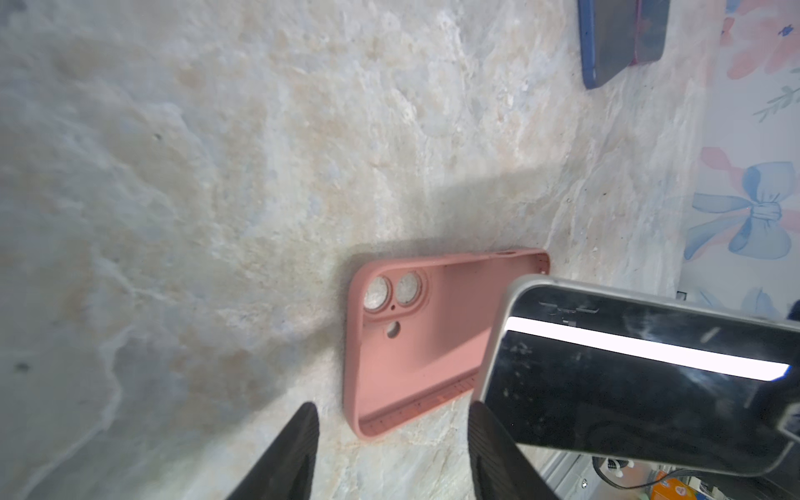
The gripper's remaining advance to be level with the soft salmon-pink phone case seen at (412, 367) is 4.2 cm.
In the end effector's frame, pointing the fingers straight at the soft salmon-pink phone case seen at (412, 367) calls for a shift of 1.1 cm right and 2.2 cm down.
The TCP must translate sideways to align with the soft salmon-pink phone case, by 1.1 cm right.
